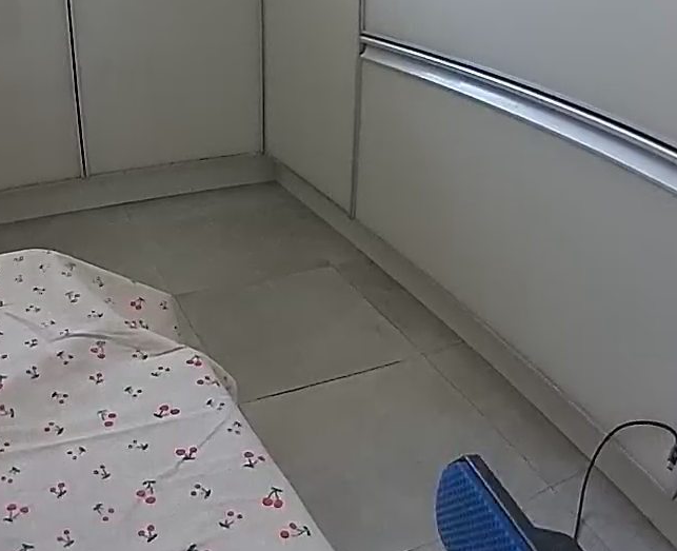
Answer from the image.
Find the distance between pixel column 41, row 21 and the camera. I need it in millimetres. about 1072 millimetres
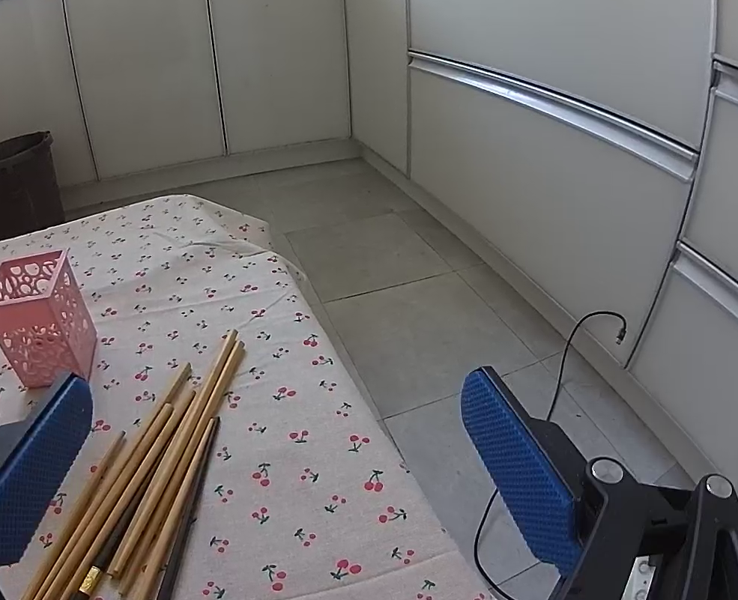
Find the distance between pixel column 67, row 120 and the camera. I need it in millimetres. about 1023 millimetres
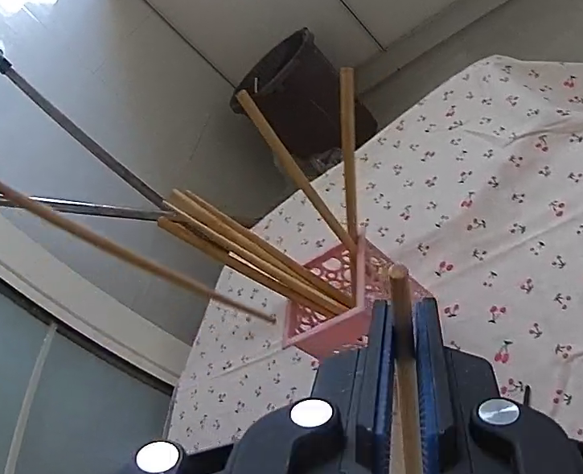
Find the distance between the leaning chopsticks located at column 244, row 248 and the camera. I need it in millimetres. about 384 millimetres
